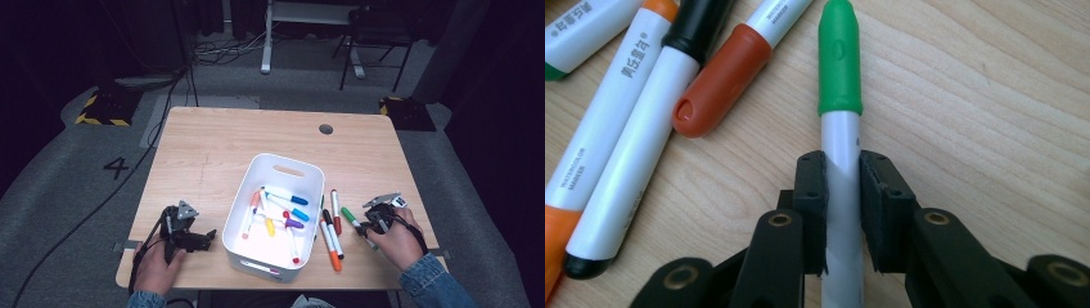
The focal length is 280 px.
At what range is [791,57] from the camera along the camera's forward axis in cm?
11.9

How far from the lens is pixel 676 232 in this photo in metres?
0.109

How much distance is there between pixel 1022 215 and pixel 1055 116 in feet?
0.146

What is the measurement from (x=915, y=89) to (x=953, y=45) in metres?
0.026

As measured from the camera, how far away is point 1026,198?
111mm

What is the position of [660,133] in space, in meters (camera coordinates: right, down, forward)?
(-0.059, -0.008, 0.104)

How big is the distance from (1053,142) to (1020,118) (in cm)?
1.6

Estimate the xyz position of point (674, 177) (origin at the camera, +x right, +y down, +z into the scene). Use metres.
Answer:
(-0.057, 0.010, 0.112)

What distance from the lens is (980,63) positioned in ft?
0.387

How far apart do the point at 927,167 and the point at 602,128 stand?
124mm

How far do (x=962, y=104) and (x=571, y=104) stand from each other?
0.534 feet

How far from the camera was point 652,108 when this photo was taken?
0.102 metres

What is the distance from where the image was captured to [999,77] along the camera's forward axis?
0.384ft

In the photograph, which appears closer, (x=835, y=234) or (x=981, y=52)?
(x=835, y=234)

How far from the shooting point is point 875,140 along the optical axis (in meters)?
0.114

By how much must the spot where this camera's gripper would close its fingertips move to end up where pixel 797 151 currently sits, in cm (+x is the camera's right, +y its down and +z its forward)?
(-1.7, -0.7, 0.1)

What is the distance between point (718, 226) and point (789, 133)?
0.046 metres

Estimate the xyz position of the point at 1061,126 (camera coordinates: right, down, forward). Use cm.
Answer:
(10.1, -1.1, 11.4)

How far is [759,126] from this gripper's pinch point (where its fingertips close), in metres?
0.037

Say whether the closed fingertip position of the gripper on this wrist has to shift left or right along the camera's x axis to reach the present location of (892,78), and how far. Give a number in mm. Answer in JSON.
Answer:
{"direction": "right", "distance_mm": 23}

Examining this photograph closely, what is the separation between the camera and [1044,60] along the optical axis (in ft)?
0.388

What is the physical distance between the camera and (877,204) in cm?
7.2

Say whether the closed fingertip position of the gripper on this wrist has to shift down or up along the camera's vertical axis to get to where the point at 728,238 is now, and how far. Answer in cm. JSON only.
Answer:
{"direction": "down", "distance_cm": 2.6}
